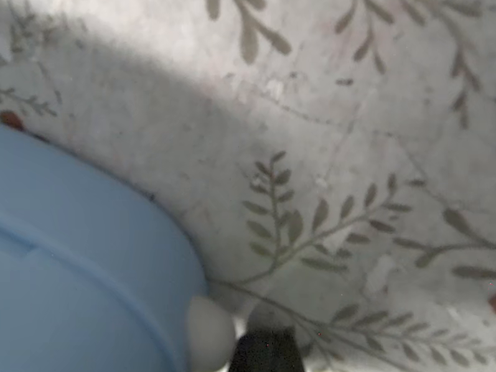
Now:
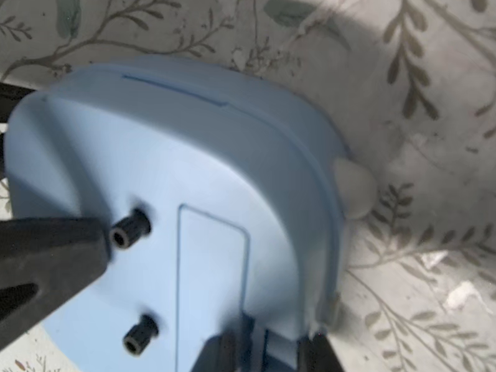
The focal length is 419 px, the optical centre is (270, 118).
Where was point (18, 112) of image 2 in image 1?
moved
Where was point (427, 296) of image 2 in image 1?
[342, 288]
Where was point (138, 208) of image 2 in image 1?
moved
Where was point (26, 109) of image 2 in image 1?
moved
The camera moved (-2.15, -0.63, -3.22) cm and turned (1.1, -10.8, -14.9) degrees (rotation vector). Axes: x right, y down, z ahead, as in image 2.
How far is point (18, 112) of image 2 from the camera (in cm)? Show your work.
Same point in image 1: it moved, so can't triangulate
Depth by eye ≈ 10.3 cm
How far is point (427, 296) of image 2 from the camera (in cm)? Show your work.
Same point in image 1: (342, 288)
Lens distortion: small, but non-square pixels can throw off triangulation
Depth by eye ≈ 11.5 cm
